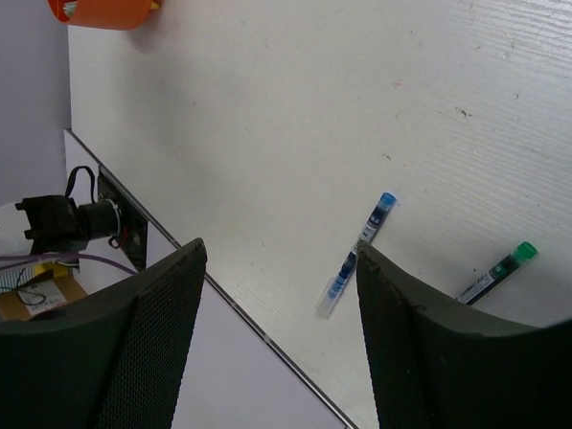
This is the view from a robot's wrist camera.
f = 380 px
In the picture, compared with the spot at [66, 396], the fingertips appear higher.
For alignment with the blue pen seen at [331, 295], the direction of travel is right.
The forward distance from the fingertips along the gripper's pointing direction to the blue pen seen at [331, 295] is 6.9 centimeters.
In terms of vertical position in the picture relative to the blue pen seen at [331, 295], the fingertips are further up.
